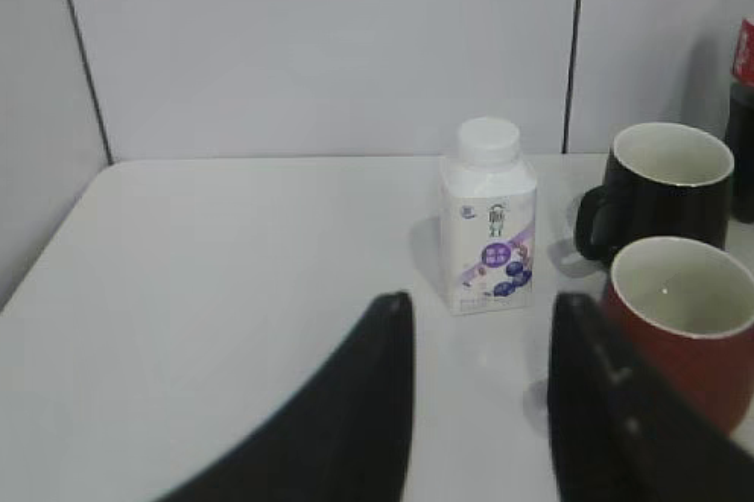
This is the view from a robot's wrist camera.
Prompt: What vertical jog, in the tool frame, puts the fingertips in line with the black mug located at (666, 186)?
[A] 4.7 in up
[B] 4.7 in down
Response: [B]

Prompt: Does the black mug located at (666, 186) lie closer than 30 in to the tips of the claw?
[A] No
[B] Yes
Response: [B]

